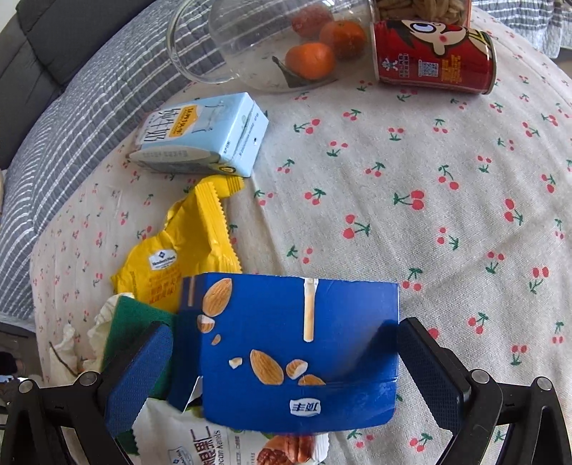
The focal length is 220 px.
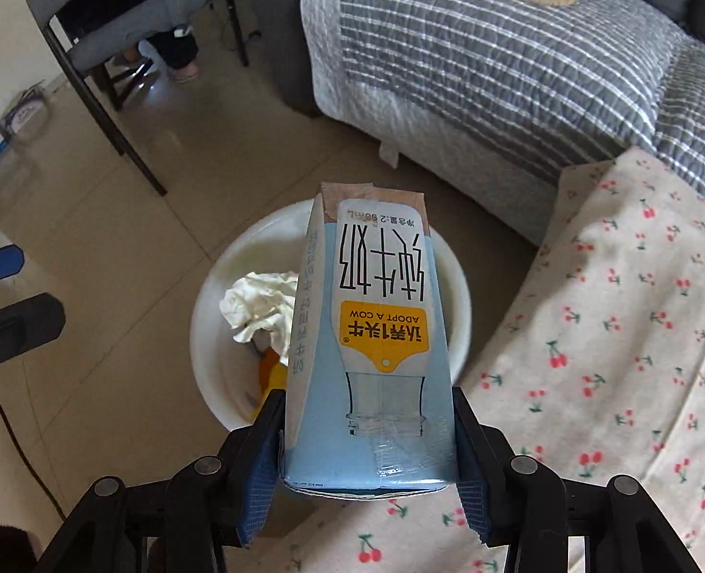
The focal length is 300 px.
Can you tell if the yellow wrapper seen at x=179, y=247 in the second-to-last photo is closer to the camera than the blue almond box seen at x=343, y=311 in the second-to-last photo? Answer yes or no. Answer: No.
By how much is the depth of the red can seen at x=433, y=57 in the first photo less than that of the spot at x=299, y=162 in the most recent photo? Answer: 58.0 centimeters.
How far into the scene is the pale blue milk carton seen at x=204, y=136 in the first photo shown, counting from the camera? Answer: 14.4 centimeters.
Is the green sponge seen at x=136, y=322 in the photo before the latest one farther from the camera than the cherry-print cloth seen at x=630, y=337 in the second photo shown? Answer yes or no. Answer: No.
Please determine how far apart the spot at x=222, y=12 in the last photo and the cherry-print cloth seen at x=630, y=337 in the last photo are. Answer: 195.1 centimeters.
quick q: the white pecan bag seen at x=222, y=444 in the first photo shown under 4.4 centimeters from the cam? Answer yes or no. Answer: No.
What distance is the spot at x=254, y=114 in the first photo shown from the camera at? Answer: 15.5 centimeters.
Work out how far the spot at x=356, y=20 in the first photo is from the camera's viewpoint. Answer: 14.0 centimeters.
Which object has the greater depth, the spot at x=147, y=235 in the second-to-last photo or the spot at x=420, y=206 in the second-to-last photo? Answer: The spot at x=147, y=235 in the second-to-last photo.
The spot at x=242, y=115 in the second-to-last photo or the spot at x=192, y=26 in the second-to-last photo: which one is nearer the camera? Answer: The spot at x=242, y=115 in the second-to-last photo.
